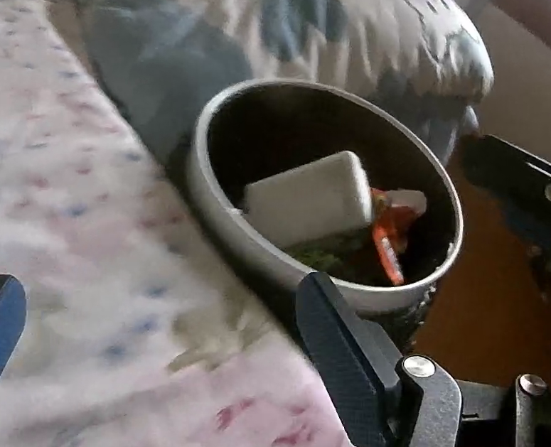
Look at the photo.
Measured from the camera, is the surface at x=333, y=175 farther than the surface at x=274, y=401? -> Yes
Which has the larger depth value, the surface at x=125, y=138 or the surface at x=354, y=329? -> The surface at x=125, y=138
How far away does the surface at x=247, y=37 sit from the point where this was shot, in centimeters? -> 39.6 cm
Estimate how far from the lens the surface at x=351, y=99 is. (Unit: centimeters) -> 36.7 cm
